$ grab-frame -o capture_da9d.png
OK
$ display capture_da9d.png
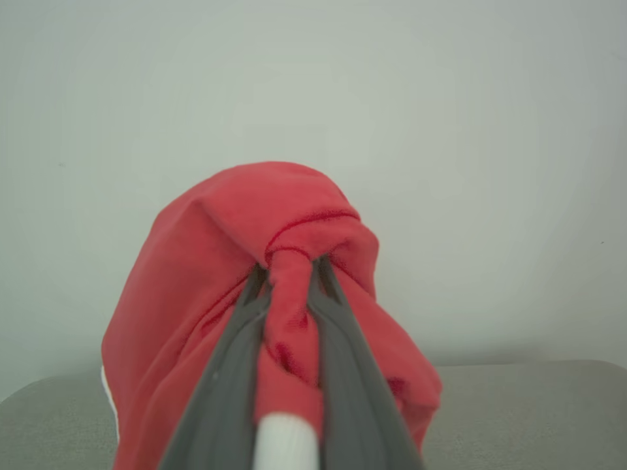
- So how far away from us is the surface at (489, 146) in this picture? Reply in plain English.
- Measured from the camera, the surface at (489, 146) is 52.3cm away.
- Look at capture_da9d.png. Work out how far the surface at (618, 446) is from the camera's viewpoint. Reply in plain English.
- The distance from the camera to the surface at (618, 446) is 45.9cm.
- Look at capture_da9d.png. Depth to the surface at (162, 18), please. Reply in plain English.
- The surface at (162, 18) is at a depth of 34.6cm.
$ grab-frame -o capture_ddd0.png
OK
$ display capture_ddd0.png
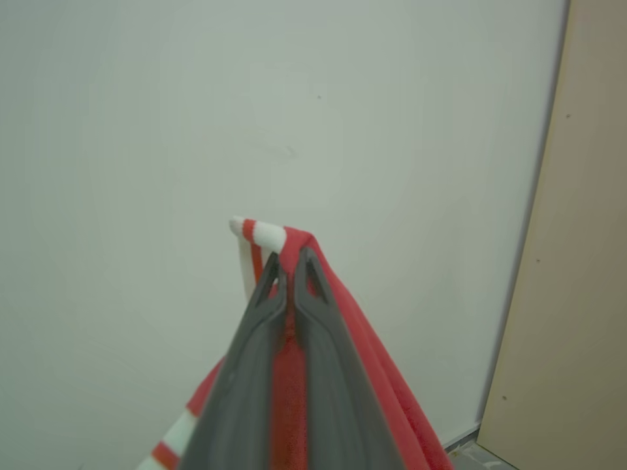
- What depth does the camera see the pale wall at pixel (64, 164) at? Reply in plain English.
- The camera is separated from the pale wall at pixel (64, 164) by 34.6cm.
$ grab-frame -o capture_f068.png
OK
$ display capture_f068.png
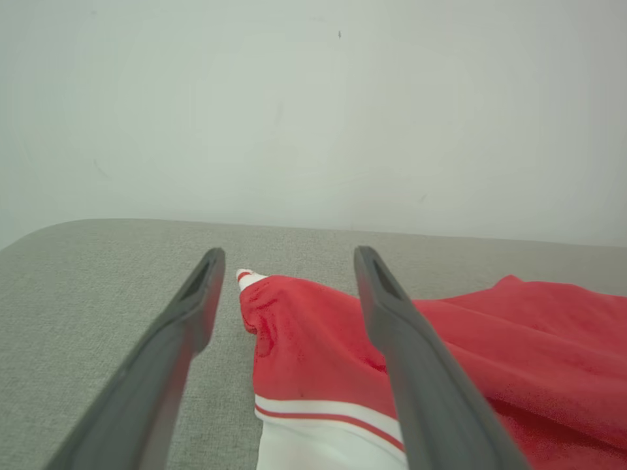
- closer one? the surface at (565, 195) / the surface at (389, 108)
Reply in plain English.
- For the surface at (565, 195) versus the surface at (389, 108), closer to the camera is the surface at (389, 108).
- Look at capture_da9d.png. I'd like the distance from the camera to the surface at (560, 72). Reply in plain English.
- Relative to the camera, the surface at (560, 72) sits at a depth of 48.7cm.
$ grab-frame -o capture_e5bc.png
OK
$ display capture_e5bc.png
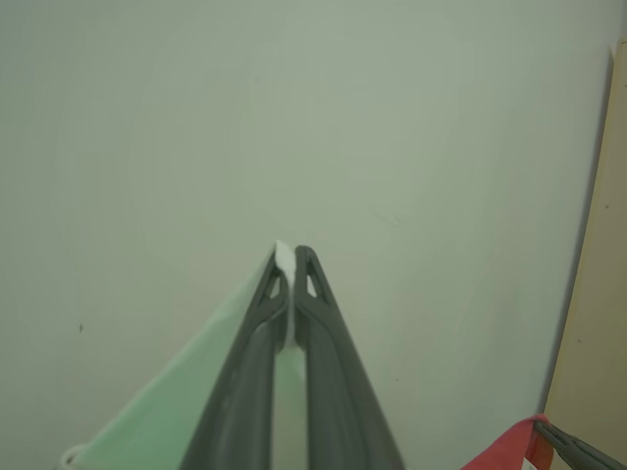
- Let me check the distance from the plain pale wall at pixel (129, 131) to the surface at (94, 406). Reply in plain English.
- In the real scene, the plain pale wall at pixel (129, 131) and the surface at (94, 406) are separated by 32.1cm, point to point.
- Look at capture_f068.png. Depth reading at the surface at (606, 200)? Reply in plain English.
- By my estimate, the surface at (606, 200) is 61.3cm from the camera.
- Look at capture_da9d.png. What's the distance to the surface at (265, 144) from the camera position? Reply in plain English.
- The depth at the surface at (265, 144) is 44.0cm.
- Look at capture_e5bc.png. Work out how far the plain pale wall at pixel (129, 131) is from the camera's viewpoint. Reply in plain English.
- From where the picture was taken, the plain pale wall at pixel (129, 131) is about 33.1cm away.
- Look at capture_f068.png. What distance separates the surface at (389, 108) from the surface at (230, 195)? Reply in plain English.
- The distance from the surface at (389, 108) to the surface at (230, 195) is 30.8cm.
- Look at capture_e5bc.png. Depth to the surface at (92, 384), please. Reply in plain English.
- Measured from the camera, the surface at (92, 384) is 33.0cm away.
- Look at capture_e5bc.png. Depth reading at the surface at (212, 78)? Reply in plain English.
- Seen from the camera, the surface at (212, 78) lies at a depth of 36.5cm.
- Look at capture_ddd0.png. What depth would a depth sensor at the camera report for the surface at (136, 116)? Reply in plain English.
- Relative to the camera, the surface at (136, 116) sits at a depth of 38.5cm.
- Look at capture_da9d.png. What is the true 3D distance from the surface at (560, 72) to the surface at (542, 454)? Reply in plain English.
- From the surface at (560, 72) to the surface at (542, 454) it is 54.9cm.
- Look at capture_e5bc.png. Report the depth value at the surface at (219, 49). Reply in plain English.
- The surface at (219, 49) has a depth from the camera of 36.5cm.
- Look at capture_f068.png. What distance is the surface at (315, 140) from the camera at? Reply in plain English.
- The range from the camera to the surface at (315, 140) is 53.8cm.
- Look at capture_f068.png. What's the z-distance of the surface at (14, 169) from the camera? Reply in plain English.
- In camera coordinates, the surface at (14, 169) has a depth of 51.9cm.
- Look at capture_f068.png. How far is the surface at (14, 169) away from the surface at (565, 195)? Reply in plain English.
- The surface at (14, 169) and the surface at (565, 195) sit about 101.4cm from each other.
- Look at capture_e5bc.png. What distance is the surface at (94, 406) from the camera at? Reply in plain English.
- From the lens, the surface at (94, 406) is about 33.2cm away.
